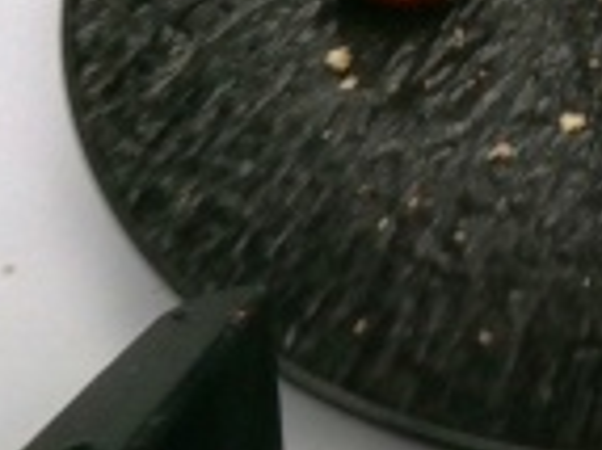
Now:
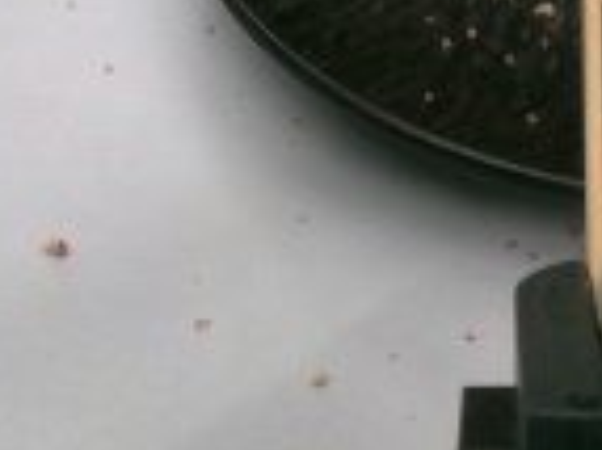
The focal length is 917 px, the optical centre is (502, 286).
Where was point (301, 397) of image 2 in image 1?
out of view
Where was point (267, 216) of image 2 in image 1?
out of view
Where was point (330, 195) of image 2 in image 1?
hidden
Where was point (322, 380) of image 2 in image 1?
out of view
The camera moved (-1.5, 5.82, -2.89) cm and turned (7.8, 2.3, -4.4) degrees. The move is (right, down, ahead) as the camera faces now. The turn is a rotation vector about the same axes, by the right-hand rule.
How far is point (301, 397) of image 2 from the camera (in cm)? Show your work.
Match in image 1: out of view, so can't triangulate
Depth by eye ≈ 15.3 cm
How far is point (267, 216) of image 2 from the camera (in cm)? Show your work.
Match in image 1: out of view, so can't triangulate
Depth by eye ≈ 17.4 cm
